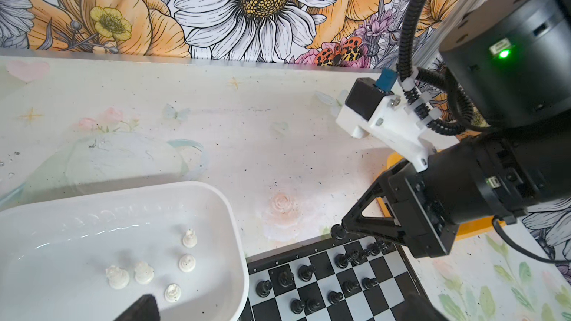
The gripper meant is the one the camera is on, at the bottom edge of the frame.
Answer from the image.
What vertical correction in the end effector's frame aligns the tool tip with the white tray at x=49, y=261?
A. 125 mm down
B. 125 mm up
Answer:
A
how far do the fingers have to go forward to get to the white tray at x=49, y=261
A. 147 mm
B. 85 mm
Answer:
A
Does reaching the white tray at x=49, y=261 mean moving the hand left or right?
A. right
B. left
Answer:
B
